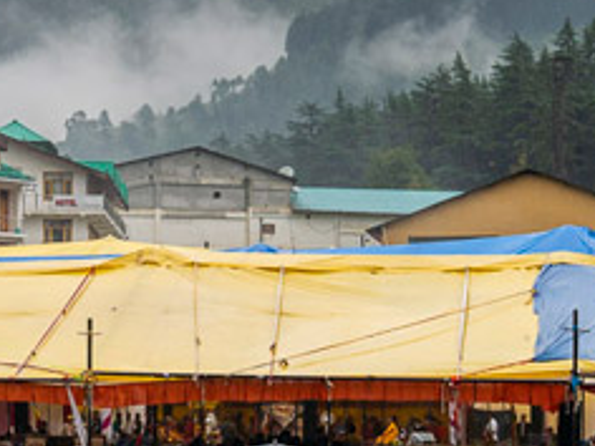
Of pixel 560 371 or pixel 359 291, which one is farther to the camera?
pixel 359 291

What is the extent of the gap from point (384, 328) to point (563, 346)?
8.19 feet

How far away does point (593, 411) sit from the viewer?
37.2 meters

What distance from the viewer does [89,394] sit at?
18.5 meters

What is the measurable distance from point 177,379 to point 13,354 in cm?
222

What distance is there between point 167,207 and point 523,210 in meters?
23.7

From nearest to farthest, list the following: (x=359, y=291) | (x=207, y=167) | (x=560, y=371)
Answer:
(x=560, y=371), (x=359, y=291), (x=207, y=167)

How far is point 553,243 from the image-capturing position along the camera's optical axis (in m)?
24.4

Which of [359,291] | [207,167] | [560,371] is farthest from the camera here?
[207,167]

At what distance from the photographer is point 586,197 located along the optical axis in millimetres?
48512

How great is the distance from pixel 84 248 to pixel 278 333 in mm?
5407

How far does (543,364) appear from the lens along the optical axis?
1772cm

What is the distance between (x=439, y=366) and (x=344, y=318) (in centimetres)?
207

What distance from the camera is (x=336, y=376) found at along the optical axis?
1843 cm

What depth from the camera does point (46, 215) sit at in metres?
66.0

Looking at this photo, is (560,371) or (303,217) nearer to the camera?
(560,371)

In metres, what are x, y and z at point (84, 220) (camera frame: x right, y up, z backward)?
(-9.08, 0.10, -67.35)

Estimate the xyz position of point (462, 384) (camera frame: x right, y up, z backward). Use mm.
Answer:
(1877, -1838, -17974)

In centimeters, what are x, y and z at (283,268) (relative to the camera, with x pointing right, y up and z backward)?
(-19, -61, -2128)

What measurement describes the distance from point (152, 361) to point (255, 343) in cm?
133

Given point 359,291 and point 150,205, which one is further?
point 150,205

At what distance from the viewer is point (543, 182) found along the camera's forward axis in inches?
1944

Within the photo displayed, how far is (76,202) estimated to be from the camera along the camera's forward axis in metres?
66.4
